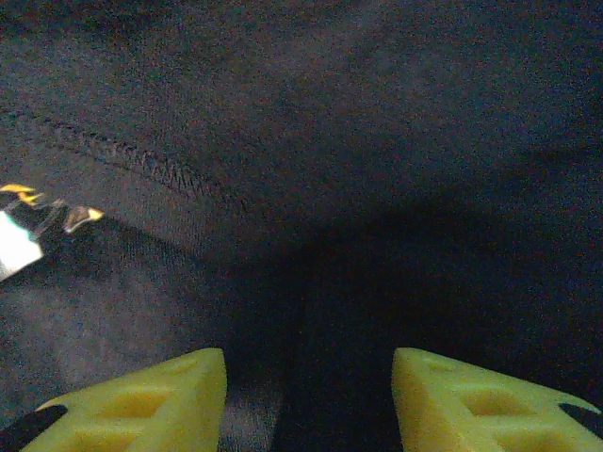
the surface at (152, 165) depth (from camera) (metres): 0.09
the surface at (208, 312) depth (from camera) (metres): 0.10
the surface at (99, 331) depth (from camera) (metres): 0.11
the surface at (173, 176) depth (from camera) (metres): 0.09
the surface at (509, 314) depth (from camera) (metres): 0.09
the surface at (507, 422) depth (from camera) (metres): 0.06
